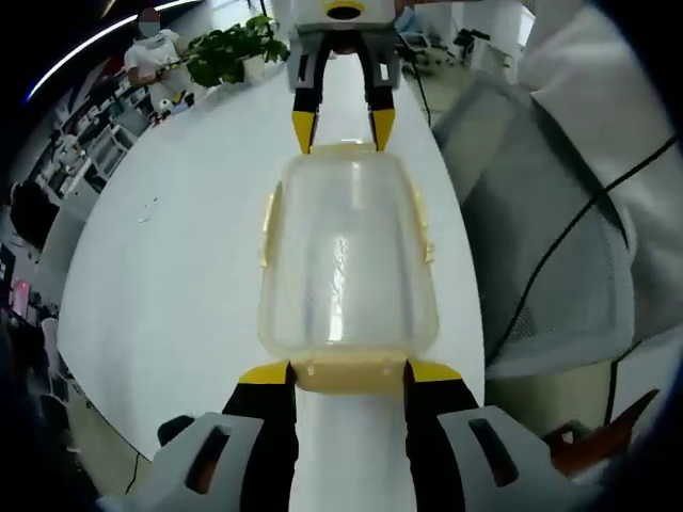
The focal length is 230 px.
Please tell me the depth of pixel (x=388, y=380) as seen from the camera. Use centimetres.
11.3 cm.
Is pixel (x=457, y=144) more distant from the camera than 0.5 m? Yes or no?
No.
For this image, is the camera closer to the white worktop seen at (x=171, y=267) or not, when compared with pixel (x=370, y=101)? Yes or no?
No.
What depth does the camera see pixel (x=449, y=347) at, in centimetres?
21.4 cm.
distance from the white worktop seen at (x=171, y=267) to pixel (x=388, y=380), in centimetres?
35.2 cm.
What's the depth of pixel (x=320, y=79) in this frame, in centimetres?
15.6 cm.
